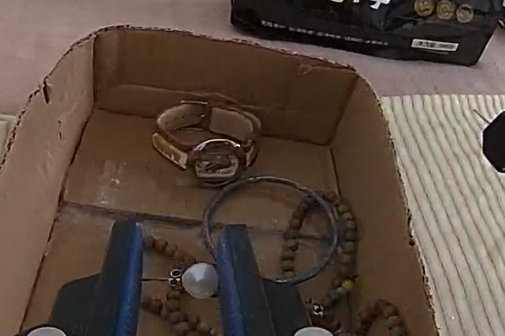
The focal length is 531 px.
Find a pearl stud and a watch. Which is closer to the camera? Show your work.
Pearl stud: at (200, 281), depth ~ 13.6 cm
Watch: at (209, 143), depth ~ 29.1 cm
Comparison: 13.6 < 29.1
Answer: pearl stud
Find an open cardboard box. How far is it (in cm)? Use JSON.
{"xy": [37, 165], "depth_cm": 25.9}
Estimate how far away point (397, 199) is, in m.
0.237
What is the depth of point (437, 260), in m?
0.277
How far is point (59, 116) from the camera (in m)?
0.287
